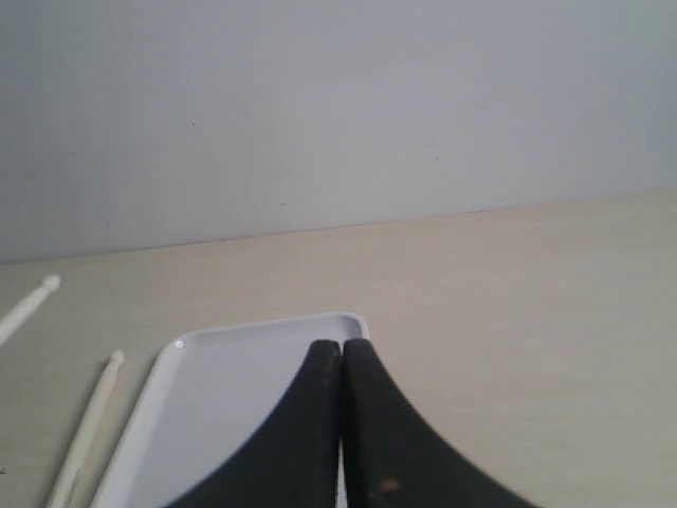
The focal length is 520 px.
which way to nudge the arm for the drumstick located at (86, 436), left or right Confirmed: left.
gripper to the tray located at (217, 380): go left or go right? Left, as far as I can tell.
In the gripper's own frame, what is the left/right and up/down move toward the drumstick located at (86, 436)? Move 19.3 centimeters to the left and 21.7 centimeters down.
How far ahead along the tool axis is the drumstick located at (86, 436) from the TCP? 22.8 centimeters.
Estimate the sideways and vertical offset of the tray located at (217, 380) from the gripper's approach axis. The sideways and vertical offset from the gripper's axis to the tray located at (217, 380) is 10.1 centimeters to the left and 20.1 centimeters down.
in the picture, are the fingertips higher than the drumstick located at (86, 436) Yes.
